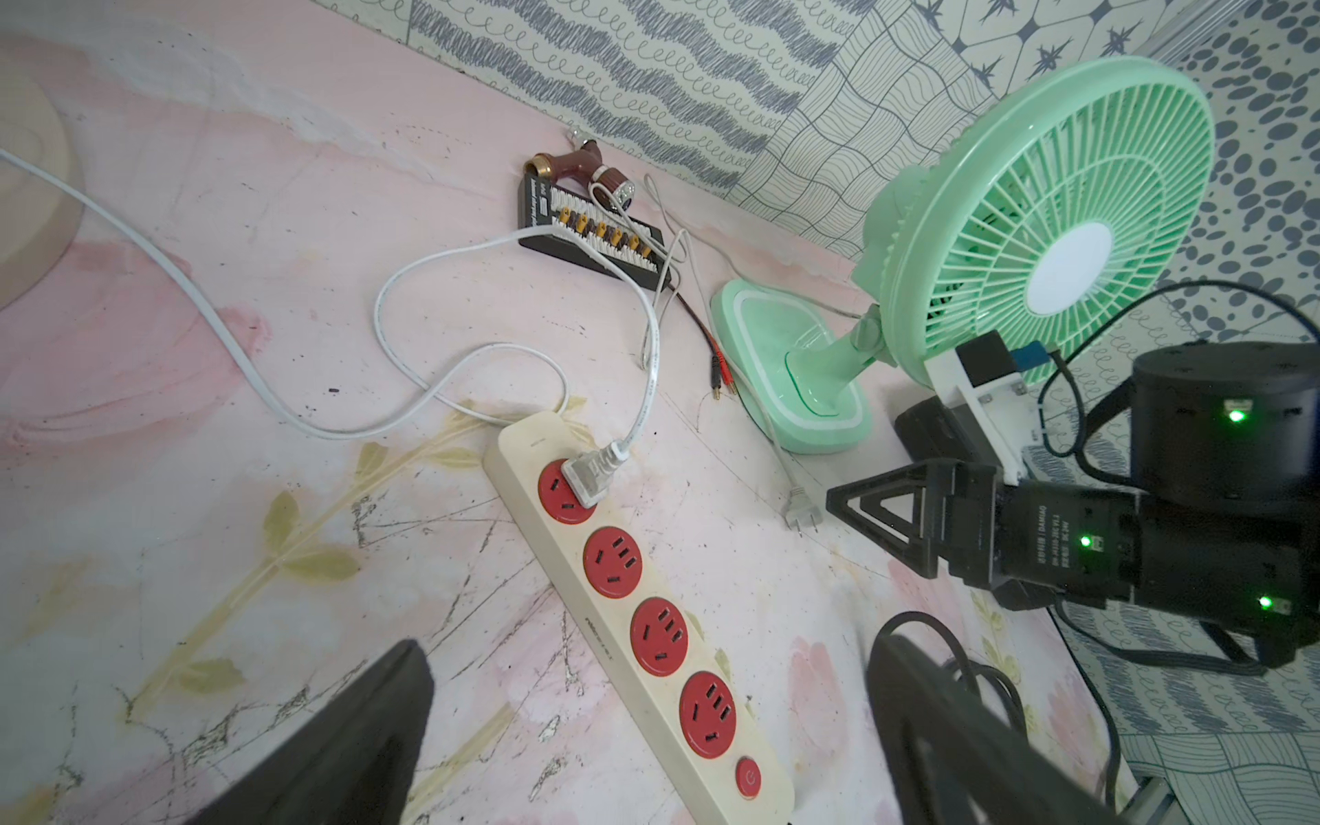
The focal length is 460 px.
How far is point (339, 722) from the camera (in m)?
0.072
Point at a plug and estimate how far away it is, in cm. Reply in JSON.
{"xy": [588, 471], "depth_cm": 25.4}
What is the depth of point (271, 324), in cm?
25.1
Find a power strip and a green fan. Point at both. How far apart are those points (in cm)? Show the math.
Power strip: pixel (703, 734), depth: about 24.2 cm
Green fan: pixel (1019, 238), depth: about 28.4 cm
Offset across the image: about 32.5 cm
Depth offset = 28.4 - 24.2 = 4.2 cm
Straight-line distance = sqrt(offset across the image^2 + depth offset^2) = sqrt(32.5^2 + 4.2^2) = 32.8 cm
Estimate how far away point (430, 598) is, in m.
0.232
